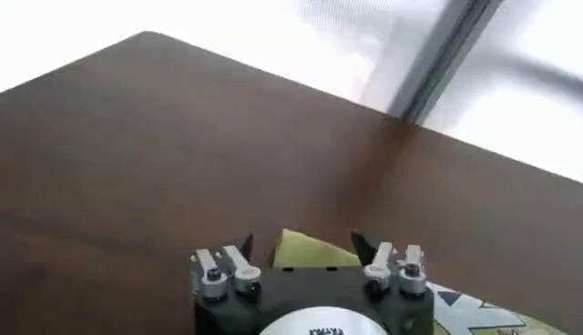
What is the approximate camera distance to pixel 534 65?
0.647 meters

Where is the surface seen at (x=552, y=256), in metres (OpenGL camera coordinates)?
(0.295, -0.099, -0.335)

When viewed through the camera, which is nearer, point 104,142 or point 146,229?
point 146,229

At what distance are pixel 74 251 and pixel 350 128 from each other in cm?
35.4

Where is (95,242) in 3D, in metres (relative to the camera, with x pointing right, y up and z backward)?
(-0.128, -0.049, -0.196)

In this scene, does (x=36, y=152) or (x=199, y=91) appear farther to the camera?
(x=199, y=91)

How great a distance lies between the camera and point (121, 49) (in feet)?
1.383

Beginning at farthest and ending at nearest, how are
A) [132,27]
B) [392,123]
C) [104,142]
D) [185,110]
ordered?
[132,27] > [392,123] > [185,110] > [104,142]

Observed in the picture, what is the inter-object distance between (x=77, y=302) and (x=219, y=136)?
20.1 centimetres

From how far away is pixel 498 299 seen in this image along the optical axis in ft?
0.852

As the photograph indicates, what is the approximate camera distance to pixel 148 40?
47.0cm

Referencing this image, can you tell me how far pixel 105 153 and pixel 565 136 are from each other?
37.91 inches

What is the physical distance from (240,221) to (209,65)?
1.034 feet

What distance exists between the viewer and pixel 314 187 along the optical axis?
30.9cm

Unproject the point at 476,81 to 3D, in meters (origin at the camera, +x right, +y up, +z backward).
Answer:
(0.426, 0.197, -0.679)

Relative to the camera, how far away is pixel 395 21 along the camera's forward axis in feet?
2.003

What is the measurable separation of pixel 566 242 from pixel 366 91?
1.506ft

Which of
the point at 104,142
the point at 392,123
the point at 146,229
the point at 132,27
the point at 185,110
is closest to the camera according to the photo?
the point at 146,229

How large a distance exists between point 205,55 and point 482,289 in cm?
48.3

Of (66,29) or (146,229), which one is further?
(66,29)

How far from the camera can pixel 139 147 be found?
27.9 centimetres

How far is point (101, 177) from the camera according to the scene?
240 mm

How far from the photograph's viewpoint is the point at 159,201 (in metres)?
0.237
